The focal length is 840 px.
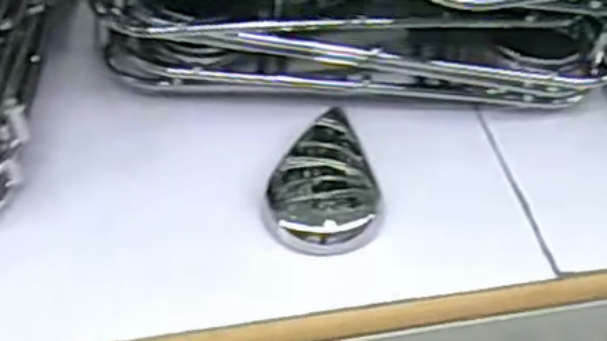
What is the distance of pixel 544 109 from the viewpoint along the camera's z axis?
0.41m

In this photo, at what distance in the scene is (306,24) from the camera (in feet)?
1.22

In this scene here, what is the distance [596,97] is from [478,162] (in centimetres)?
8.1

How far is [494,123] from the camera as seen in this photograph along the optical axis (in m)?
0.40

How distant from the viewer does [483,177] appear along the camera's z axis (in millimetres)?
373

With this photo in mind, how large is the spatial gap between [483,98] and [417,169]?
0.193ft

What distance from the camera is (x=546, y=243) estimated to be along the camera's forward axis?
347mm

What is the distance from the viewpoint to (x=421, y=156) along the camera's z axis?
38.3 centimetres

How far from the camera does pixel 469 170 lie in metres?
0.38

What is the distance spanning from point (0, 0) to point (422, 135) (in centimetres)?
19.4

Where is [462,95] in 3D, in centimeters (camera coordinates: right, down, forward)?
(7.8, -3.6, 40.9)

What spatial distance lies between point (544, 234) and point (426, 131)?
0.249 ft

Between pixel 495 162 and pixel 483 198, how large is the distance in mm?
23

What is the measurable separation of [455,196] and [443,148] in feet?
0.10

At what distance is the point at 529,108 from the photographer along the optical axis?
409mm

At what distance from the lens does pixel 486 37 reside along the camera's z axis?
0.39m

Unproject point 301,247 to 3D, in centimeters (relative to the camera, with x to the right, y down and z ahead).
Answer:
(-0.1, 3.2, 35.0)

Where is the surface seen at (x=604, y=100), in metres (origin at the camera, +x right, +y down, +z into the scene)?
(0.149, -0.035, 0.412)
